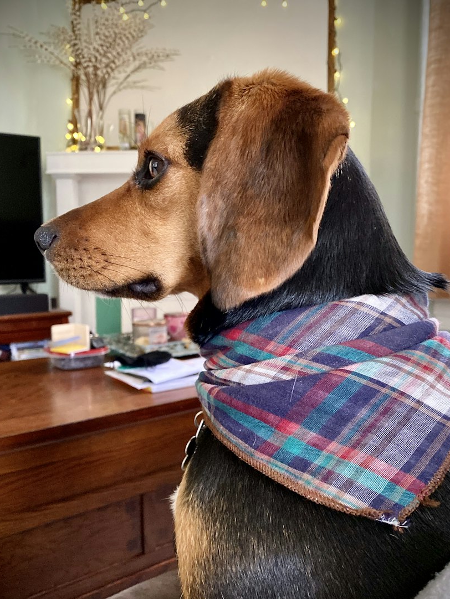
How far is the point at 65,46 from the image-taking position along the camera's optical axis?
294 centimetres

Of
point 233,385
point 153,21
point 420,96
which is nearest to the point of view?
point 233,385

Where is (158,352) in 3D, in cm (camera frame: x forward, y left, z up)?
(177, 24, -19)

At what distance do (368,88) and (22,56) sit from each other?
1.99 m

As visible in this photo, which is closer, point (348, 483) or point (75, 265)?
point (348, 483)

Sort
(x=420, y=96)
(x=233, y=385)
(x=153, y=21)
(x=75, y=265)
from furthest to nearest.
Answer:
1. (x=153, y=21)
2. (x=420, y=96)
3. (x=75, y=265)
4. (x=233, y=385)

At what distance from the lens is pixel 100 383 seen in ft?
5.45

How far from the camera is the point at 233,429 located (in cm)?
67

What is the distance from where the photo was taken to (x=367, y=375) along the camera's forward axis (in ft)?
2.08

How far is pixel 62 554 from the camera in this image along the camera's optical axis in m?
1.29

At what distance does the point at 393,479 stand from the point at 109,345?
1.63m

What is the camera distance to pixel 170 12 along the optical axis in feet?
9.61

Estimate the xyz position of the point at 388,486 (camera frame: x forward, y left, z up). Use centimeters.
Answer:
(57, -19, -21)

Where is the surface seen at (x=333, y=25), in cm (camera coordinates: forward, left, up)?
(282, -58, 148)

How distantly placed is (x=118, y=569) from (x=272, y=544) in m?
0.99

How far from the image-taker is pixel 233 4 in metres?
2.90

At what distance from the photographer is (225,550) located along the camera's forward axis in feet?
2.08

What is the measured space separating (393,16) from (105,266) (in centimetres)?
238

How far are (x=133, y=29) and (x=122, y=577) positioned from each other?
2732 mm

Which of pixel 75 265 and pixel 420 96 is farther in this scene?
pixel 420 96

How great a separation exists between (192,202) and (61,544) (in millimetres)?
986

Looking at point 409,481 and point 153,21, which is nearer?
point 409,481

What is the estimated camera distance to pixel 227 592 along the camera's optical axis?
0.62m
